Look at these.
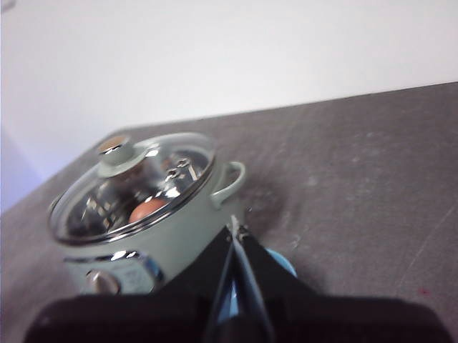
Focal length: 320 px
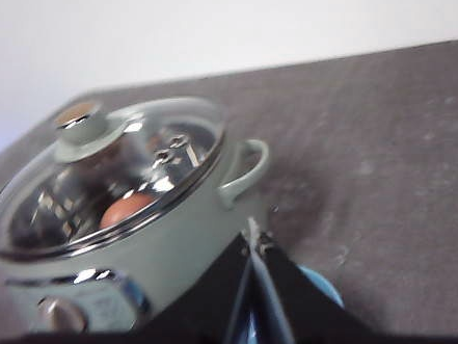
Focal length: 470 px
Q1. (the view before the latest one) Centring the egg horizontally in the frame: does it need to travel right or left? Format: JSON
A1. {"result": "right"}

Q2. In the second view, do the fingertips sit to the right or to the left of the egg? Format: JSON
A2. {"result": "right"}

